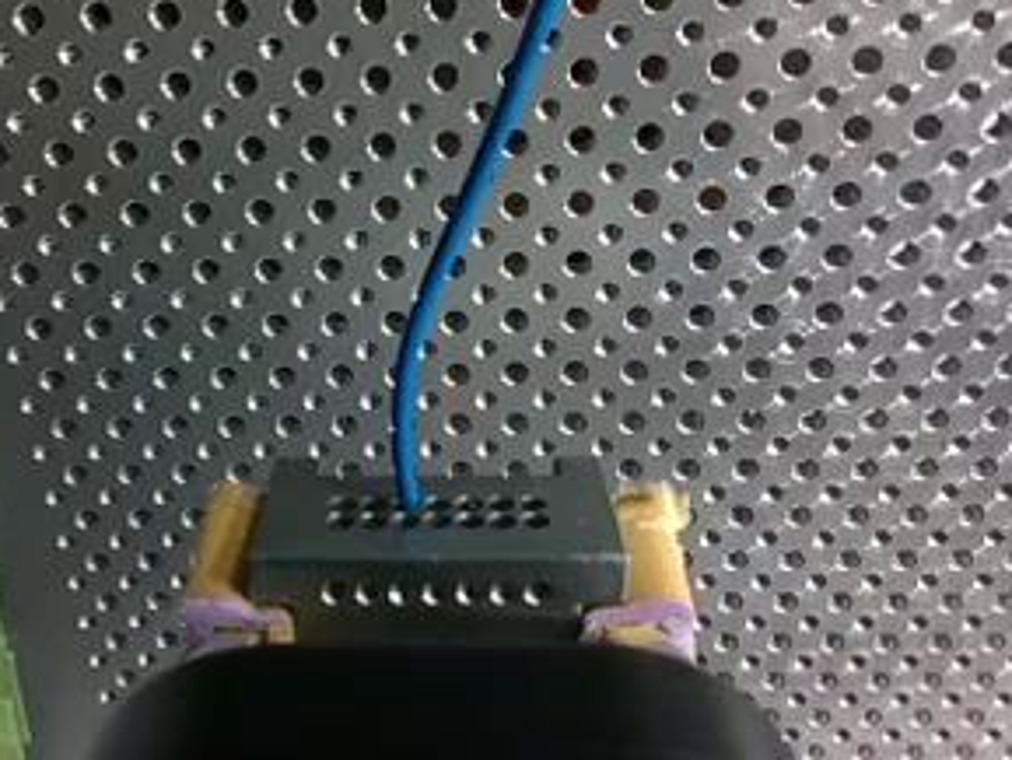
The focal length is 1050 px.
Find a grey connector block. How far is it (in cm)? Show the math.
Position in the image: (488, 565)
Edges: (253, 549), (625, 549)
Size in pixels = 625 - 253 = 372 px
Real size ≈ 3.9 cm
Distance = focal length * real size / size in pixels = 1050 * 3.9 / 372 = 11.0 cm
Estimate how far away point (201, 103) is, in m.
0.317
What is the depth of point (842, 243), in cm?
32.8
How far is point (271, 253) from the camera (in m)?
0.339
